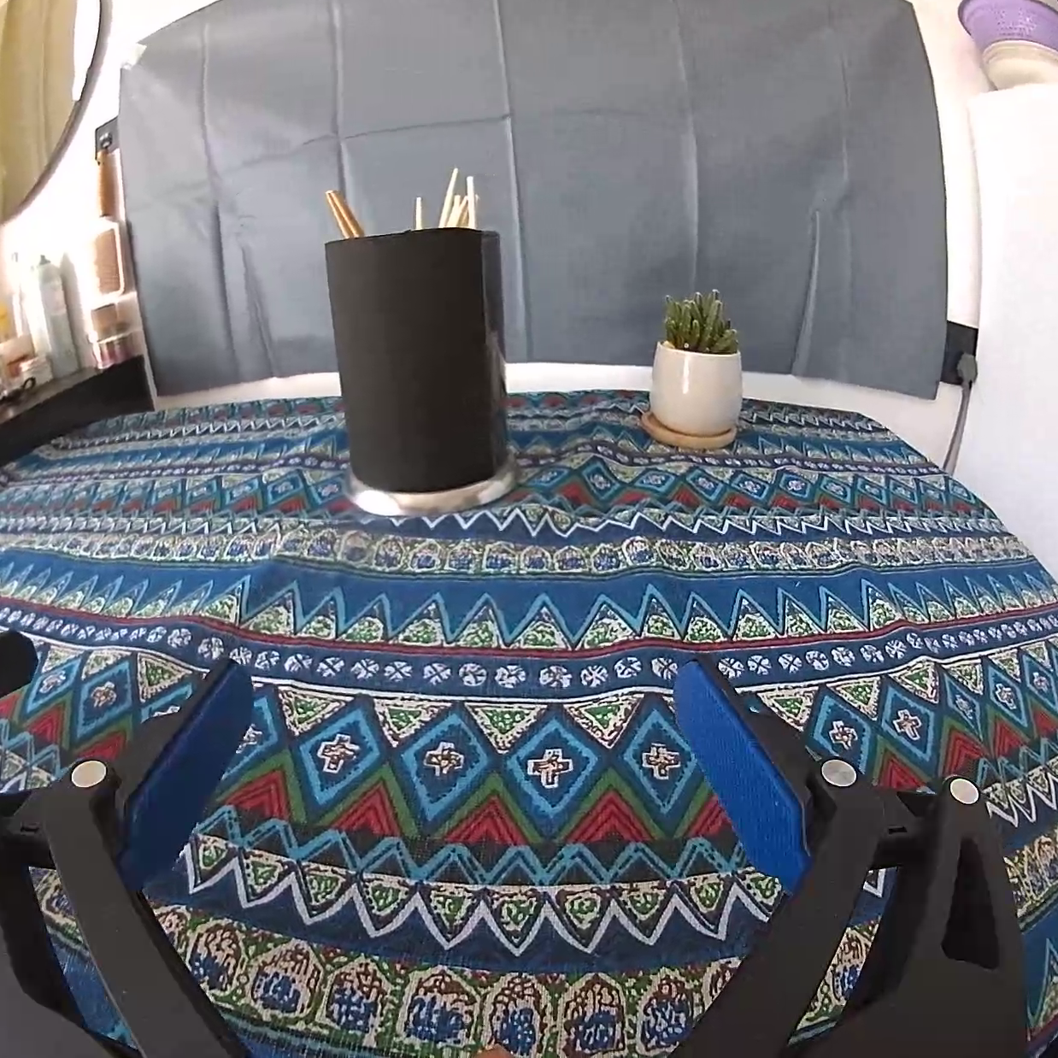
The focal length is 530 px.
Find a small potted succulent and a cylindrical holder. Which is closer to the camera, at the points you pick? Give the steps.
Small potted succulent: at (697, 365), depth ≈ 35.7 cm
Cylindrical holder: at (413, 300), depth ≈ 26.4 cm
Compare the depths: 26.4 < 35.7
Closer to the camera: cylindrical holder
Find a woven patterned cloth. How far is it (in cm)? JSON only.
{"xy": [465, 831], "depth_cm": 13.7}
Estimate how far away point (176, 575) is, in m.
0.268
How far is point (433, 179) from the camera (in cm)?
52.2
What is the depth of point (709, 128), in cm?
42.5
